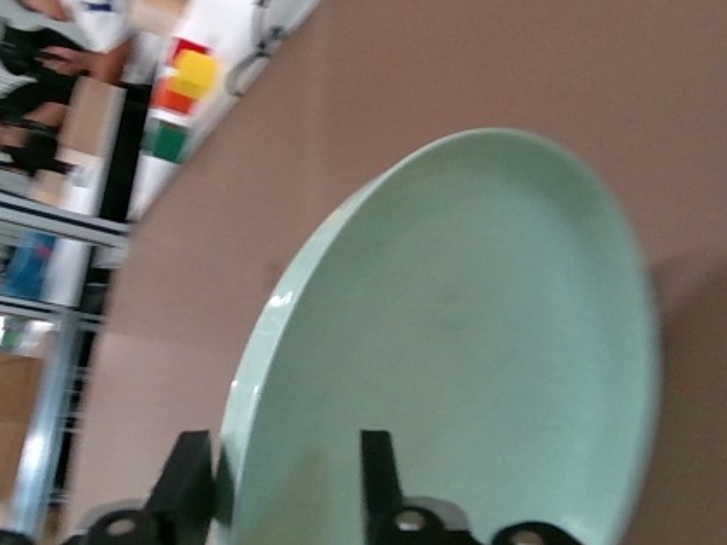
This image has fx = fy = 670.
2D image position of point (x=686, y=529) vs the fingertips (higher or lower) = lower
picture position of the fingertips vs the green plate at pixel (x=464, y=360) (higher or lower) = lower
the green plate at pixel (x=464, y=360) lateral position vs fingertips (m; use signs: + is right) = 0.051
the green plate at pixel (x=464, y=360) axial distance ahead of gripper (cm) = 3.9
